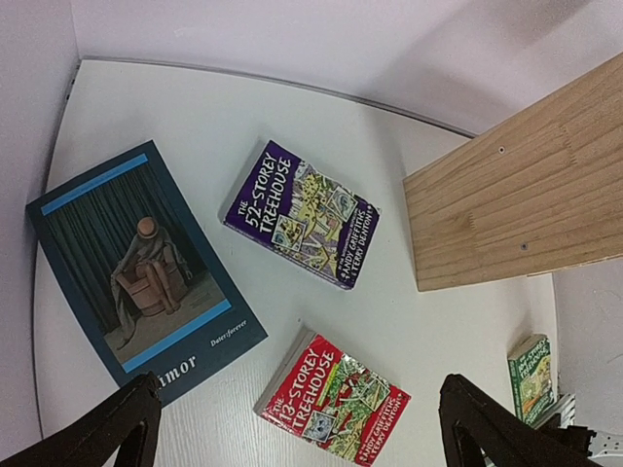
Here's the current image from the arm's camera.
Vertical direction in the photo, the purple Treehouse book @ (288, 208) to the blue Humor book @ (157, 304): down.
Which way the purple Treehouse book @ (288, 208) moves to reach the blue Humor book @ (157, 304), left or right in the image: left.
